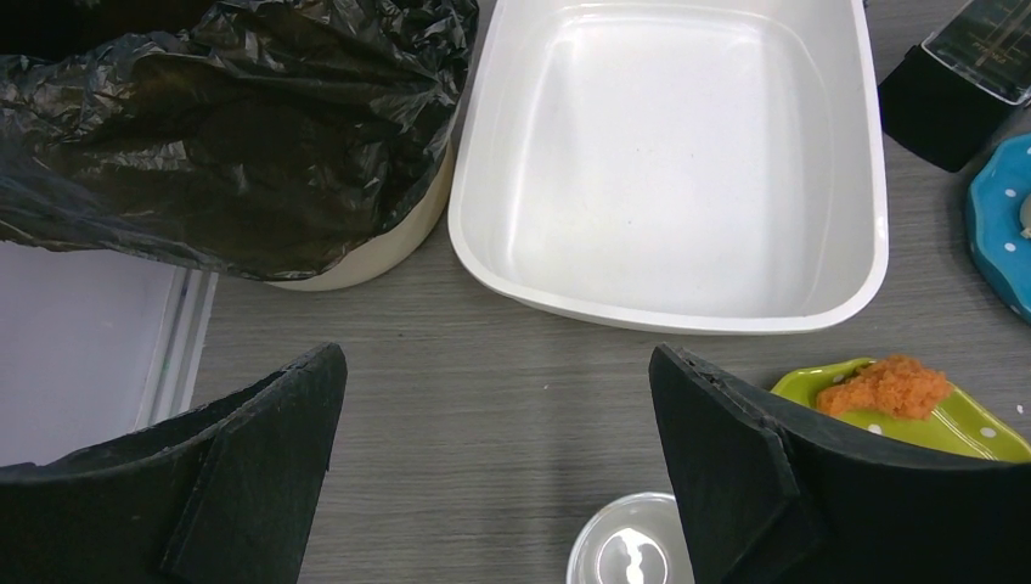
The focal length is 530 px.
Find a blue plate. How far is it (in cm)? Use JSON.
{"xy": [999, 187], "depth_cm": 39.5}
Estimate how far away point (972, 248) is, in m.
0.38
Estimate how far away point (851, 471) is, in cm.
6.5
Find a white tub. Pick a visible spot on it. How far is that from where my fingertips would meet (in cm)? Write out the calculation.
Where the fingertips would meet: pixel (504, 358), depth ≈ 14.9 cm
White tub: pixel (671, 207), depth ≈ 42.3 cm
Ahead = object depth - fingertip depth = 42.3 - 14.9 = 27.4 cm
Right of the fingertips ≈ 12.9 cm
Down from the fingertips ≈ -8.7 cm
Total distance = sqrt(ahead^2 + right^2 + down^2) = sqrt(27.4^2 + 12.9^2 + (-8.7)^2) = 31.5 cm
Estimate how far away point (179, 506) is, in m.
0.07
